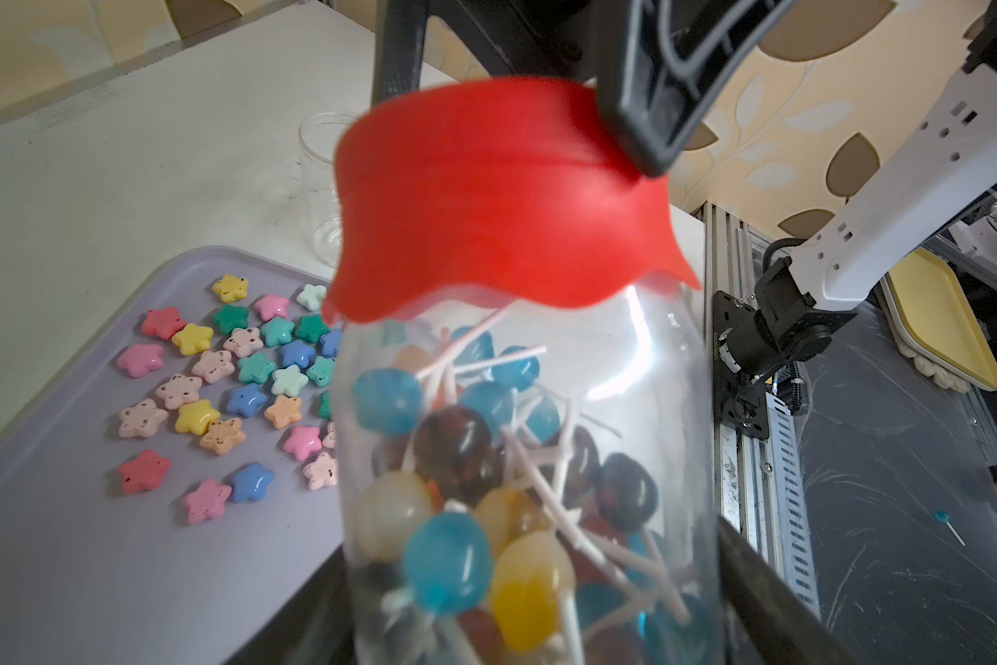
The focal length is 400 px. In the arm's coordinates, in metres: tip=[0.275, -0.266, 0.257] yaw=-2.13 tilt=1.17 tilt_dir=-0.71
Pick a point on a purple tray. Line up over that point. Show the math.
Purple tray: at (106, 583)
Going straight down, the gripper lands at: (430, 612)
Offset right in the image ≈ -0.181 m
Offset up in the image ≈ 0.009 m
Image right, in the arm's axes = (cos(yaw), sin(yaw)) = (cos(-2.13), sin(-2.13)) = (-0.531, -0.848)
Image up, in the arm's axes = (-sin(yaw), cos(yaw)) = (0.848, -0.531)
Move = offset right × image right + offset up × image up = -0.181 × (-0.531, -0.848) + 0.009 × (0.848, -0.531) = (0.104, 0.149) m
New position = tip + move = (0.275, -0.266) + (0.104, 0.149) = (0.379, -0.117) m
Length of the move = √(0.104² + 0.149²) = 0.182 m
Lined up before the move (within 0.02 m)? 0.182 ≥ 0.02, so no
